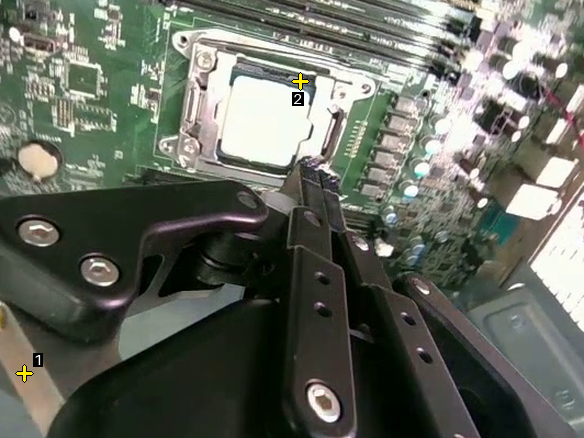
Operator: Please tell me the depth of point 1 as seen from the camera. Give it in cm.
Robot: That's 6.7 centimeters.
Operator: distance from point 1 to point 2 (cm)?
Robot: Best guess: 18.2 centimeters.
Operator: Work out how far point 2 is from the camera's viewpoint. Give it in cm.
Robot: Looks like 21.7 centimeters.
